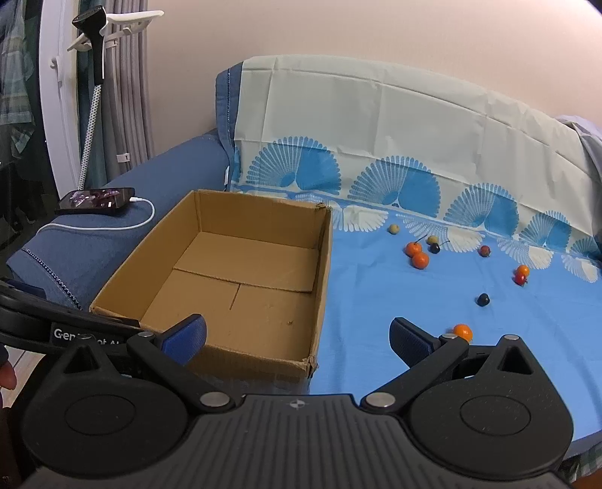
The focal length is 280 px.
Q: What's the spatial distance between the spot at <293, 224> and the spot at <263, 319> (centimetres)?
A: 20.7
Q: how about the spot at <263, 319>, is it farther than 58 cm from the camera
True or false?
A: false
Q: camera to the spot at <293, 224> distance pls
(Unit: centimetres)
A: 55.2
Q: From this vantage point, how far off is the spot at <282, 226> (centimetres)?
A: 55.9
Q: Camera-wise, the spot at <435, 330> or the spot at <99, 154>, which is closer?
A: spot at <435, 330>
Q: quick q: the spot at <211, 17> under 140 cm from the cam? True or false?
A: true
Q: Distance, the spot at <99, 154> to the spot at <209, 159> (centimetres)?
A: 45.6
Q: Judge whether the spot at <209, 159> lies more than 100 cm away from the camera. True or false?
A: false
